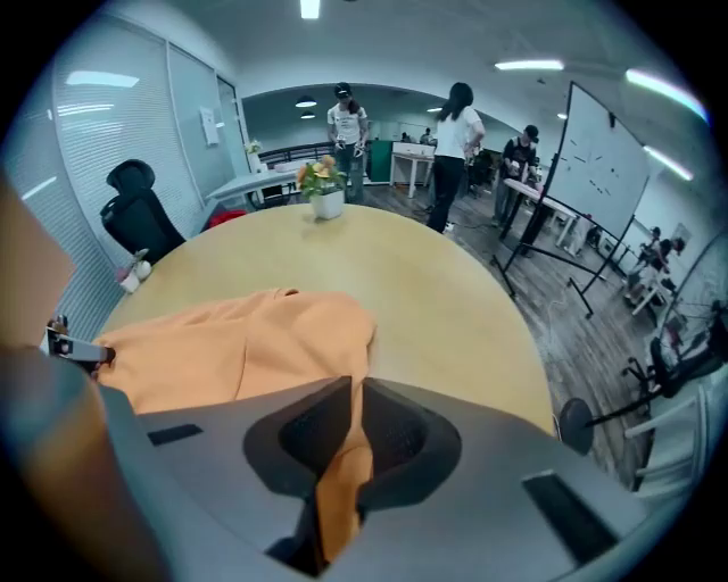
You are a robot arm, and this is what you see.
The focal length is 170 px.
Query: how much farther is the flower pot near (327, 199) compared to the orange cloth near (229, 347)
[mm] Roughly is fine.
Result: Around 214 millimeters
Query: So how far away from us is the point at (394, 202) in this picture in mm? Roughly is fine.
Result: Around 2577 millimeters
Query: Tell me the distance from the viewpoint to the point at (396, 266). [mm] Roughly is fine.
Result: Around 281 millimeters
